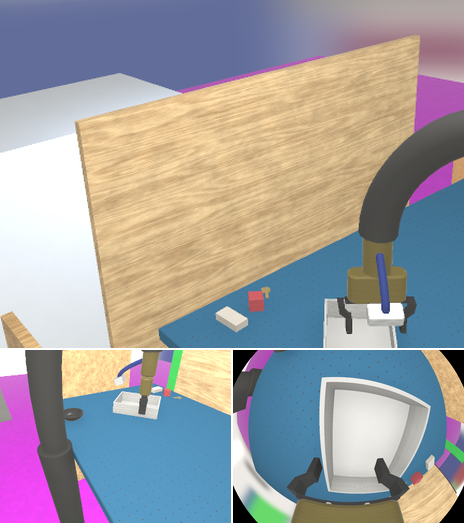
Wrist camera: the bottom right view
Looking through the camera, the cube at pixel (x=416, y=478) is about 15.0 centimetres away.
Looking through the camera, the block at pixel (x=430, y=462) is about 13.2 centimetres away.
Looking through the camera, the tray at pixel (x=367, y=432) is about 11.3 centimetres away.
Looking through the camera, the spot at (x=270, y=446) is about 13.6 centimetres away.
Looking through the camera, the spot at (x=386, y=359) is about 6.6 centimetres away.
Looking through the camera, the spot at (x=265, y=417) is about 10.3 centimetres away.
